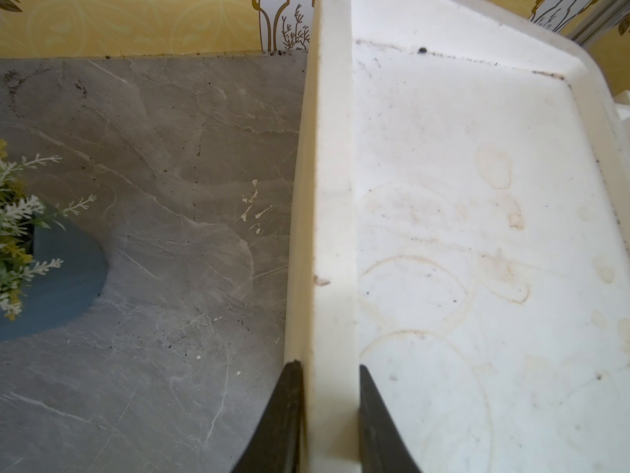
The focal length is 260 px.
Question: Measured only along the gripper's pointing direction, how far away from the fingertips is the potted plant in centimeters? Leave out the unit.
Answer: 10.7

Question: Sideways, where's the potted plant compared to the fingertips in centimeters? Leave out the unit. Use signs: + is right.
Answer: -22.0

